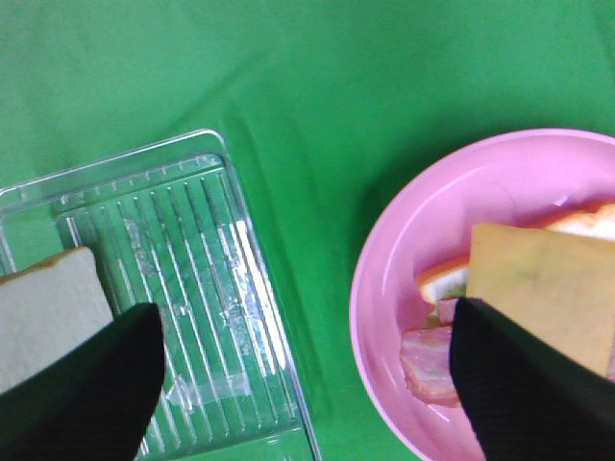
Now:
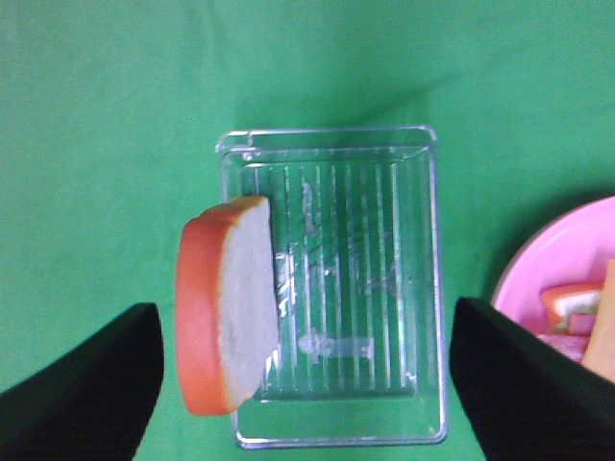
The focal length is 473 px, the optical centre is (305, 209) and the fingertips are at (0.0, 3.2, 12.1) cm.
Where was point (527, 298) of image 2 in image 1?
[402, 287]
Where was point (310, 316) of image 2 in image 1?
[173, 364]
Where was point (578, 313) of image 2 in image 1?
[445, 298]
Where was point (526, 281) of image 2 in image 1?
[395, 268]
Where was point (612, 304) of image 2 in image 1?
[481, 280]
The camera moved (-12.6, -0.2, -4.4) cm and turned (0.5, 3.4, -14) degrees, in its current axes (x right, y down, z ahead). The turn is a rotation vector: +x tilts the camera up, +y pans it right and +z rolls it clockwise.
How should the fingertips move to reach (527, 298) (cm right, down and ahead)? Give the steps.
Match in image 1: (402, 287)
Lens distortion: small
With the camera's turn undone = (402, 287) rotated by (-0.5, -3.4, 14) degrees = (351, 308)
Parallax in x = 351 - 527 = -176 px
Pixels from centre = 351 - 305 = 46 px
Depth = (focal length · move right - pixels from centre · move ahead) / parallax = (473 · (-12.6) - 46 · (-4.4)) / (-176) = (-5959.8 - (-202.4)) / (-176) = -5757.4 / (-176) = 32.7 cm
Right of the camera ≈ 15.1 cm
Down from the camera ≈ 6.1 cm
Offset = (right, down, depth) - fingertips = (15.1, 6.1, 32.7) - (0.0, 3.2, 12.1) = (15.1, 2.9, 20.6) cm
Would the fingertips close on that exact spot? no
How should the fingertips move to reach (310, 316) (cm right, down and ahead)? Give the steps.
Match in image 1: (173, 364)
Lens distortion: small
With the camera's turn undone = (173, 364) rotated by (-0.5, -3.4, 14) degrees = (107, 331)
Parallax in x = 107 - 310 = -203 px
Pixels from centre = 107 - 305 = -198 px
Depth = (focal length · move right - pixels from centre · move ahead) / parallax = (473 · (-12.6) - (-198) · (-4.4)) / (-203) = (-5959.8 - 871.2) / (-203) = -6831 / (-203) = 33.7 cm
Right of the camera = (x - centre x) · depth / focal length = (310 - 305) · 33.7 / 473 = 0.4 cm
Down from the camera = (y - centre y) · depth / focal length = (316 - 209) · 33.7 / 473 = 7.6 cm
Offset = (right, down, depth) - fingertips = (0.4, 7.6, 33.7) - (0.0, 3.2, 12.1) = (0.4, 4.4, 21.6) cm
Would the fingertips close on that exact spot? no
